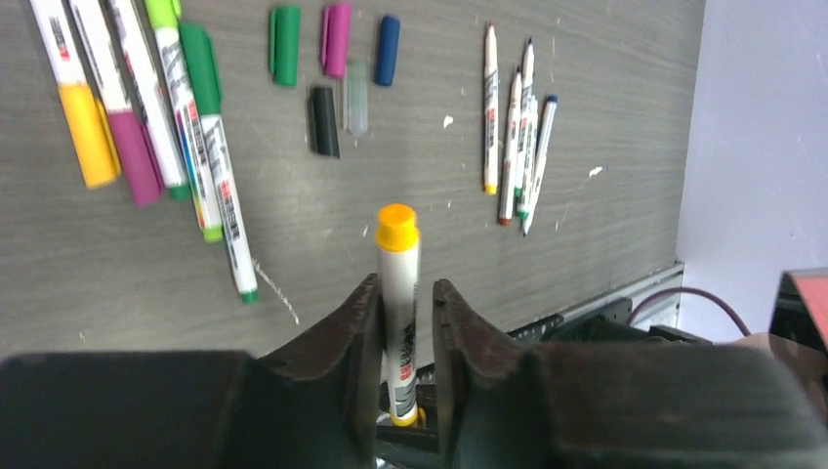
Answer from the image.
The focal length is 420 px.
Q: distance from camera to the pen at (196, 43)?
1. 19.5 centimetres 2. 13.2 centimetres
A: 1
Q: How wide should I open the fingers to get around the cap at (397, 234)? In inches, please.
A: 0.4 inches
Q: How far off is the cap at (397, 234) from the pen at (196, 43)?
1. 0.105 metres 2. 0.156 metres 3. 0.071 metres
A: 2
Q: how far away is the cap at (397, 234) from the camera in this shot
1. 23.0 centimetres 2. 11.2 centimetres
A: 2
